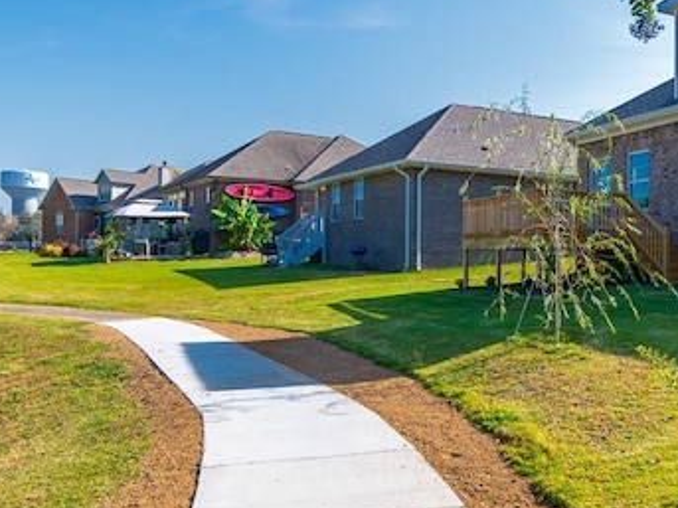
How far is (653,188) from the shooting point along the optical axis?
15571 millimetres

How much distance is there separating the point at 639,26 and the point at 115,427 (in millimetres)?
5656

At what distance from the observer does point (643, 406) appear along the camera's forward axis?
5677 millimetres

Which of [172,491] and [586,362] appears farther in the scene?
[586,362]

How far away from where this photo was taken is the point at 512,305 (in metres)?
11.9

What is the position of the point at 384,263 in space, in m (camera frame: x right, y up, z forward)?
(1.54, -0.32, 22.79)

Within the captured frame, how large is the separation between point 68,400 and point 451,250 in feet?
49.6

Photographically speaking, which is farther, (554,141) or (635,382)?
(554,141)

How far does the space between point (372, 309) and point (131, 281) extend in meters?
11.8

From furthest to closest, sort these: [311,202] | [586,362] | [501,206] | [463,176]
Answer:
[311,202]
[463,176]
[501,206]
[586,362]

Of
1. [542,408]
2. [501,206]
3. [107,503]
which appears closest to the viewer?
[107,503]

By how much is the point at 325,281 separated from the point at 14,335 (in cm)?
833

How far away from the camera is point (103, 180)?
5264 cm

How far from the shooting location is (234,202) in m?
31.5

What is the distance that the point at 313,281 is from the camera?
64.7ft

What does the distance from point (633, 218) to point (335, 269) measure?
12137 millimetres

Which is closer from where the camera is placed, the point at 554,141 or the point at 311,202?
the point at 554,141

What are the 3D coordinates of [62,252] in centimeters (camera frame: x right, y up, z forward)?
(-1413, 13, 3885)

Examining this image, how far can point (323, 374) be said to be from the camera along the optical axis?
830 centimetres

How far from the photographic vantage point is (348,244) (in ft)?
83.4

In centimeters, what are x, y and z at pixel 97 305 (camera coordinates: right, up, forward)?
(-546, -118, 1715)

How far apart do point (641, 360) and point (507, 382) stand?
1.51 m

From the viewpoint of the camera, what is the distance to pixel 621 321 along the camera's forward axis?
942cm
